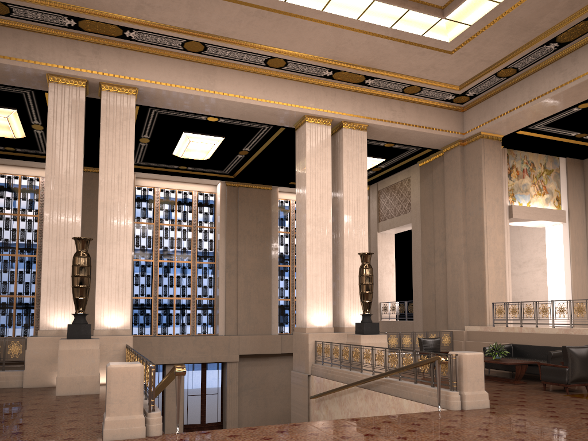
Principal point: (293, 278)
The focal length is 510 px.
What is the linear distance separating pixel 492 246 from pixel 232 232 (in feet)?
30.1

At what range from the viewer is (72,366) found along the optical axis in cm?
876

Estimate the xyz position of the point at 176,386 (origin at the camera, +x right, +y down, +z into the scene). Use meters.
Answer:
(-1.35, 1.25, 5.84)

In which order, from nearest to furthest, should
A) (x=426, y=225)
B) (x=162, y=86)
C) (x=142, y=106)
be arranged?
(x=162, y=86), (x=142, y=106), (x=426, y=225)

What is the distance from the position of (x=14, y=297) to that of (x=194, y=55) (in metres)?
10.2

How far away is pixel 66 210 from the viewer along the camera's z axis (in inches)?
409

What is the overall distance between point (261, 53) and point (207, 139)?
3.68 meters

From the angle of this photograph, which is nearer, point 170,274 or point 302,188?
point 302,188

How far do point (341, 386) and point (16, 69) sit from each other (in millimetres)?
9216

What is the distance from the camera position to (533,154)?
50.8 ft

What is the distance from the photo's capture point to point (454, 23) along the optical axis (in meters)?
10.3

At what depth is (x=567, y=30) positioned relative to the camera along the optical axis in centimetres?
1044

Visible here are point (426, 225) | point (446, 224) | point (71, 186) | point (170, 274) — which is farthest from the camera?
point (170, 274)

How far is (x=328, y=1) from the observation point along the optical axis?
960 cm

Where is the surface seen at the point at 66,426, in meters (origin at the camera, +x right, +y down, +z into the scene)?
(-2.80, 1.82, 6.22)

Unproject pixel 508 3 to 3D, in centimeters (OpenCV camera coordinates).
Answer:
(409, -526, 966)

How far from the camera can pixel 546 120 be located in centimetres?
1336

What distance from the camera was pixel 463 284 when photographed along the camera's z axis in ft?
46.1

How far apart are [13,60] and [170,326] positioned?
10.2 metres

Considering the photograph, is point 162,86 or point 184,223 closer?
point 162,86

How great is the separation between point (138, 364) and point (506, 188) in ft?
41.9

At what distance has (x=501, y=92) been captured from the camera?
12975 millimetres

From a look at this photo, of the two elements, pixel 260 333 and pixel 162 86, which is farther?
pixel 260 333
